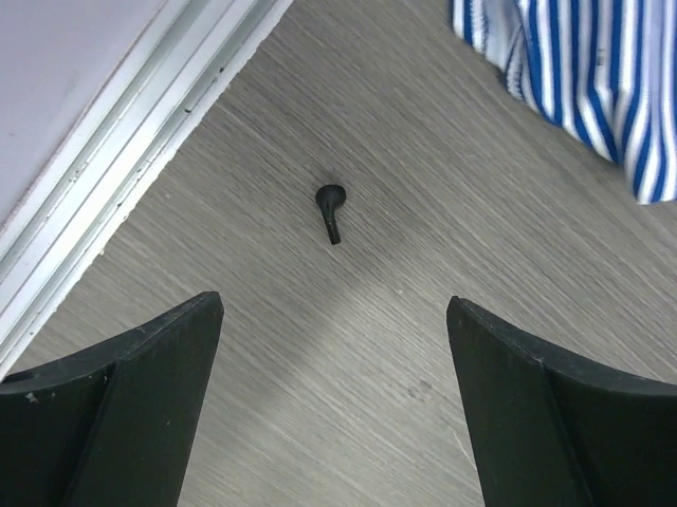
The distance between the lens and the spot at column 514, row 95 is 211 millimetres.
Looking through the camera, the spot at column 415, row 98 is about 217 millimetres away.
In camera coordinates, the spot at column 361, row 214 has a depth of 228 millimetres.
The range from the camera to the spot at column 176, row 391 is 108 millimetres.
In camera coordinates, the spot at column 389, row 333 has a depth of 243 millimetres.
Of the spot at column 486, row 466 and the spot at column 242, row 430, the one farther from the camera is the spot at column 242, row 430.
